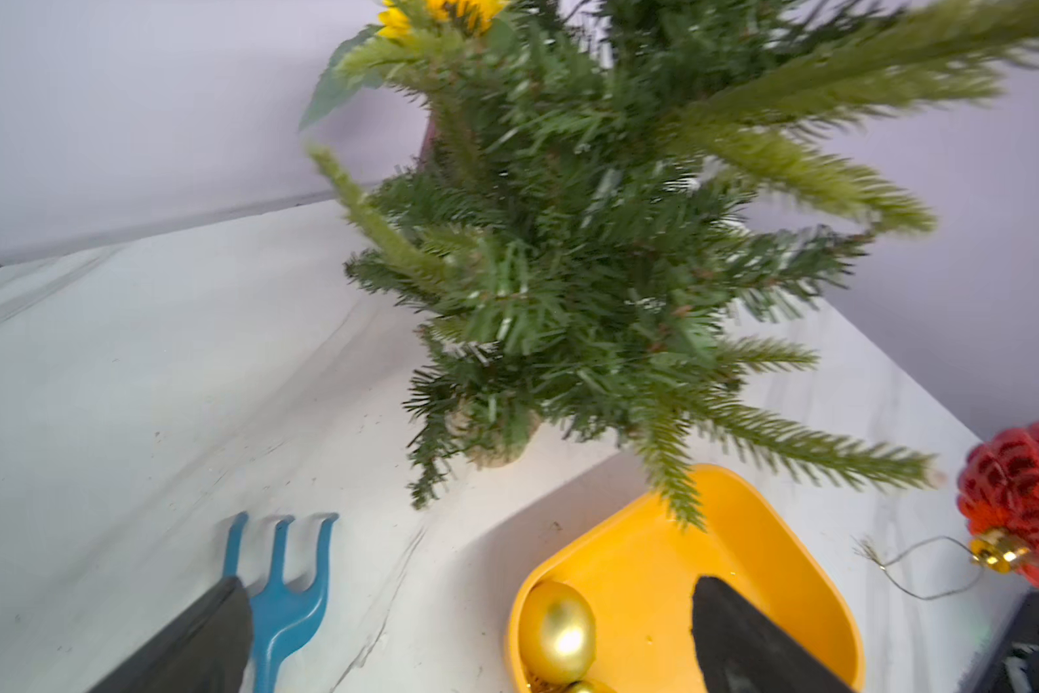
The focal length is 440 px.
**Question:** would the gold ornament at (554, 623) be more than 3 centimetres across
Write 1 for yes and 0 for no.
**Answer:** 1

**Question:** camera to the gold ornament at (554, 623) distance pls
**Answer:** Approximately 29.6 centimetres

